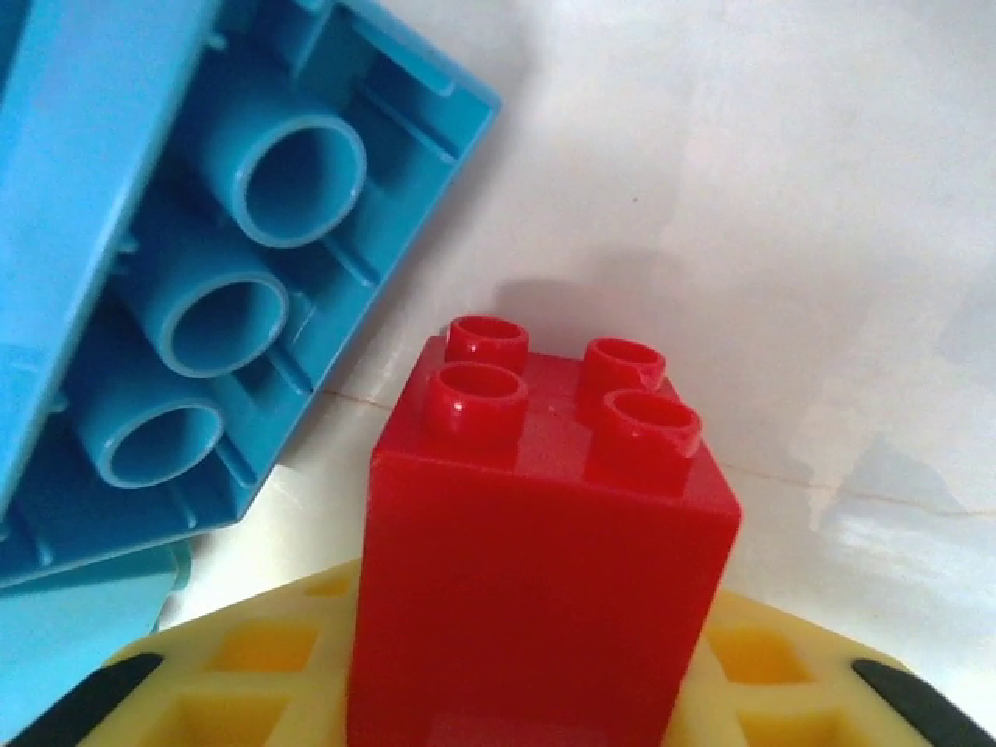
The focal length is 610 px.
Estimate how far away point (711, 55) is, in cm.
6.6
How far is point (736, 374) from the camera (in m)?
0.079
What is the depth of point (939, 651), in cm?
9.1
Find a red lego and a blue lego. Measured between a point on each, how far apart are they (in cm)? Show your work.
Red lego: at (554, 512), depth ≈ 5.0 cm
Blue lego: at (226, 170), depth ≈ 5.0 cm
Gap across the image ≈ 3.9 cm
Depth gap = 5.0 - 5.0 = 0.0 cm
Distance = √(gap across the image² + depth gap²) = √(3.9² + 0.0²) = 3.9 cm
